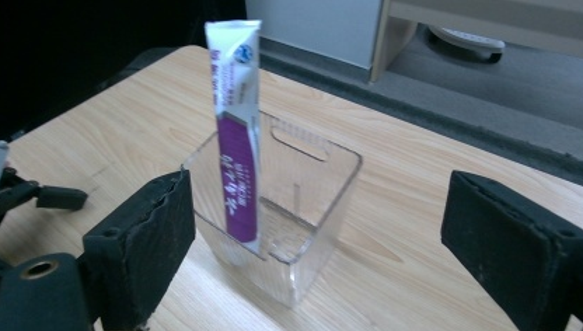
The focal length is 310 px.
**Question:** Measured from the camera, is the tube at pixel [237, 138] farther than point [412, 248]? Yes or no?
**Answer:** No

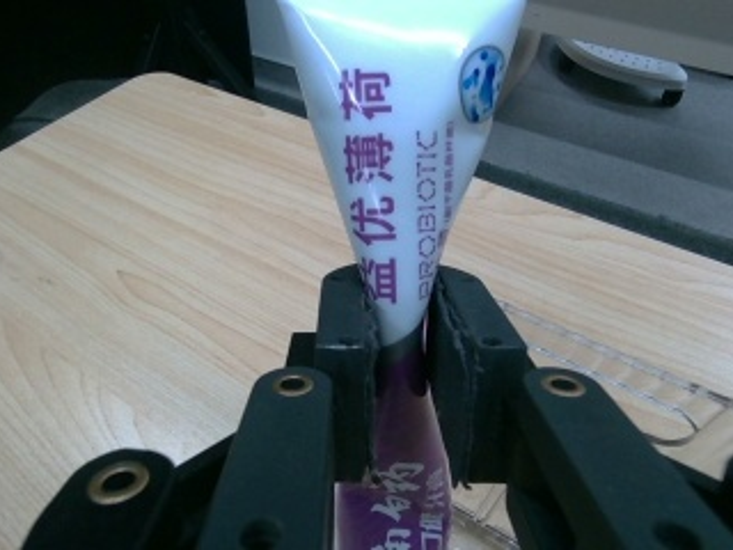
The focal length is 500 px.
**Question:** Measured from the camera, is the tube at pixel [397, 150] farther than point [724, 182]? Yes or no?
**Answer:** No

